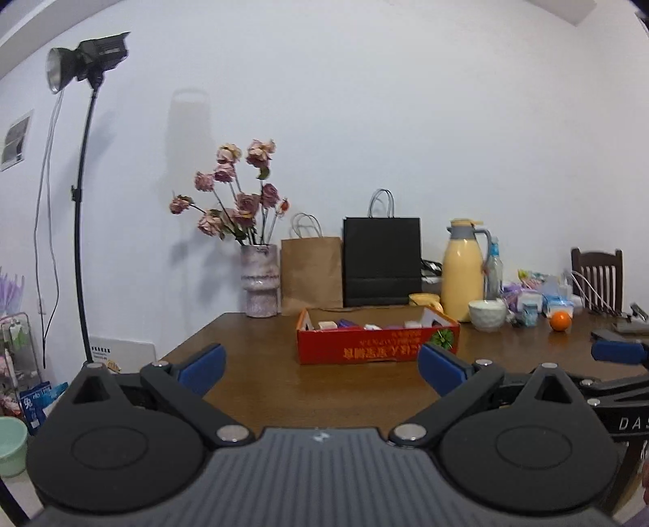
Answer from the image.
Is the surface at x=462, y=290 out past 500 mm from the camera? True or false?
true
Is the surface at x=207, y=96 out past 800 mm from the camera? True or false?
true
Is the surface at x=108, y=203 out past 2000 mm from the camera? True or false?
false
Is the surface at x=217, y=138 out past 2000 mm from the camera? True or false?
false
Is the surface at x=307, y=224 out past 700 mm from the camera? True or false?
true
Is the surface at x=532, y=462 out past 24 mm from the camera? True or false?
true
